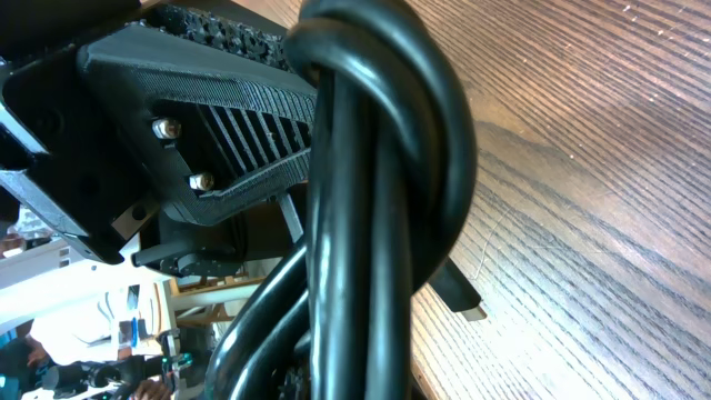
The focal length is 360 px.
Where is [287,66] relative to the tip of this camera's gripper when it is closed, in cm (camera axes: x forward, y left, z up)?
(0.3, 1.8, 7.1)

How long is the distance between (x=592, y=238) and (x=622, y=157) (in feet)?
0.142

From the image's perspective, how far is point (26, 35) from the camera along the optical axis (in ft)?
0.306

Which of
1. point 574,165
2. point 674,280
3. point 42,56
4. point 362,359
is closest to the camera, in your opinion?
point 362,359

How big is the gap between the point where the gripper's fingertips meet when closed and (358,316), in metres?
0.039

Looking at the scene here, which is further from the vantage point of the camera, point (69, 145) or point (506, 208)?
point (506, 208)

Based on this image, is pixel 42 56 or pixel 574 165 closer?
pixel 42 56

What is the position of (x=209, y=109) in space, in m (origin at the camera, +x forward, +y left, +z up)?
(0.101, 0.040, 0.025)

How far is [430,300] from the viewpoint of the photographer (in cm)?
27.7

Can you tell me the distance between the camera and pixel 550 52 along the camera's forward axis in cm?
20.2

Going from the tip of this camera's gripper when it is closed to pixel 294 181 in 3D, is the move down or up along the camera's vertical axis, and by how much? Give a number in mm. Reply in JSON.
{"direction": "up", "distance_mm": 40}

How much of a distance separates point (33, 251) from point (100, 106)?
30.5 centimetres

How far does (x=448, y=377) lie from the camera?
26.4 centimetres

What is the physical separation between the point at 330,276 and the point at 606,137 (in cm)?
18.3

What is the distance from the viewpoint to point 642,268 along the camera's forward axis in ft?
0.556

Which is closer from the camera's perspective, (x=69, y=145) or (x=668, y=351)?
(x=69, y=145)

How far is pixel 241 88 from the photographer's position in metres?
0.092

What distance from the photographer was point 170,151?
106 millimetres

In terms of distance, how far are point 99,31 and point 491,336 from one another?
25.1 cm

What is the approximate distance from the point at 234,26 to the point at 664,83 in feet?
0.608

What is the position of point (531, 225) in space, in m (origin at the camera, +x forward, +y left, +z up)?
(0.213, -0.106, -0.016)

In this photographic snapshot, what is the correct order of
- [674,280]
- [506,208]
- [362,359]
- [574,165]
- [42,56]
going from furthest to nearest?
[506,208]
[574,165]
[674,280]
[42,56]
[362,359]

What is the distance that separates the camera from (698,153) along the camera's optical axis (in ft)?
0.503

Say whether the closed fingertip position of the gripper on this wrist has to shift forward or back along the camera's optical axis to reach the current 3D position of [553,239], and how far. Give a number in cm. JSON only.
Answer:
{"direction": "forward", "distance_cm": 10.7}

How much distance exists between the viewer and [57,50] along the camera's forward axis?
0.093 m

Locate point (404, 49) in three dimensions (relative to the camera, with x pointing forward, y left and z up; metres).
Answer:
(0.068, -0.010, 0.028)

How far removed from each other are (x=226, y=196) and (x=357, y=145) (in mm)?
68
